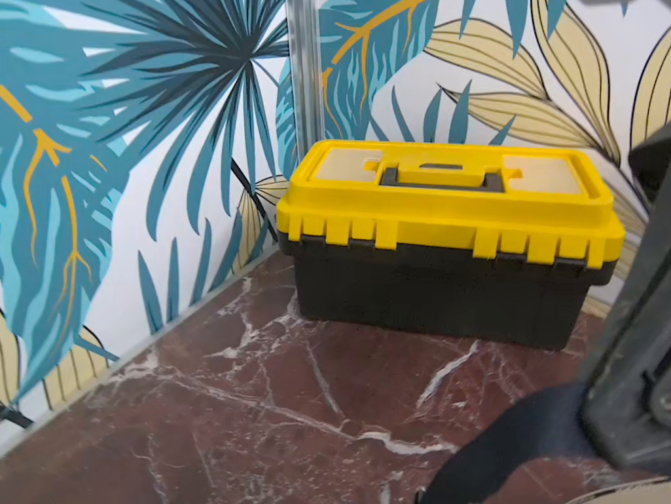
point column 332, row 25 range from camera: 683 mm
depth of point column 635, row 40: 490 mm
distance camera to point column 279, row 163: 750 mm
